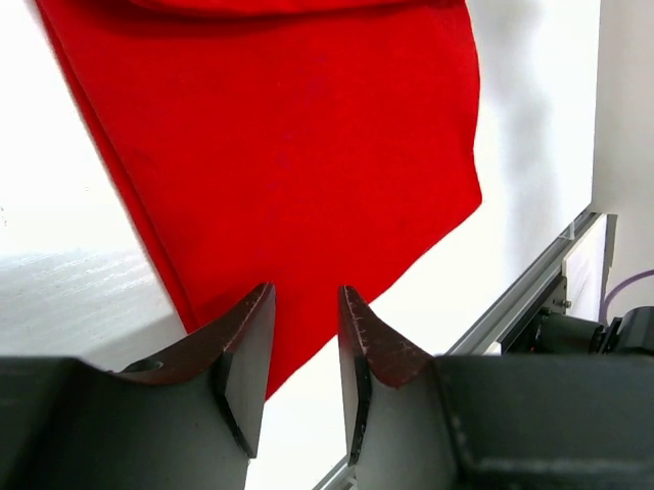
Prompt: Find the real distance, not the image one, between the surface at column 465, row 333 and the surface at column 417, row 163.
[a] 30.0 centimetres [b] 17.2 centimetres
Response: [b]

Prompt: Give me the depth of the surface at column 119, row 25.
[a] 20.6 centimetres [b] 31.9 centimetres [c] 13.3 centimetres [d] 8.6 centimetres
Response: [c]

Prompt: what depth is the surface at column 151, row 255 at
[a] 29.8 centimetres [b] 15.3 centimetres
Response: [b]

Prompt: For this image, determine the depth of the surface at column 465, row 333.
[a] 35.3 centimetres [b] 58.0 centimetres [c] 95.4 centimetres
Response: [a]

Prompt: What's the spatial distance between the surface at column 37, row 195 and the surface at column 611, row 93?
[a] 37.2 centimetres [b] 70.2 centimetres
Response: [b]

